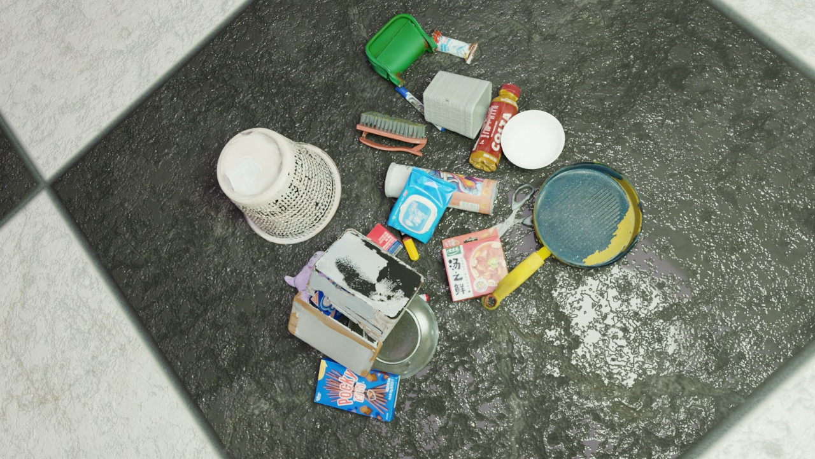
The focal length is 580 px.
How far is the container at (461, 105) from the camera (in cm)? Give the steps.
Opposite edges: (424, 90), (486, 112)
Actual size parallel to the image plane ≈ 13.2 cm
Size in pixels = sqrt((486 - 424)^2 + (112 - 90)^2) = 66 px
Distance from the camera = focal length * actual size / size in pixels = 580 * 13.2 / 66 = 116.0 cm
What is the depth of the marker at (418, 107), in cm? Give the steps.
Opposite edges: (396, 86), (444, 130)
Actual size parallel to the image plane ≈ 13.8 cm
Size in pixels = sqrt((444 - 396)^2 + (130 - 86)^2) = 65 px
Distance from the camera = focal length * actual size / size in pixels = 580 * 13.8 / 65 = 123.1 cm
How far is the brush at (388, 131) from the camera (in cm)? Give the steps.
Opposite edges: (356, 125), (426, 142)
Actual size parallel to the image plane ≈ 14.9 cm
Size in pixels = sqrt((426 - 356)^2 + (142 - 125)^2) = 72 px
Distance from the camera = focal length * actual size / size in pixels = 580 * 14.9 / 72 = 120.0 cm
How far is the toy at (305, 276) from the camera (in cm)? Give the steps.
Opposite edges: (324, 251), (290, 286)
Actual size parallel to the image plane ≈ 9.8 cm
Size in pixels = sqrt((324 - 290)^2 + (286 - 251)^2) = 49 px
Distance from the camera = focal length * actual size / size in pixels = 580 * 9.8 / 49 = 116.0 cm
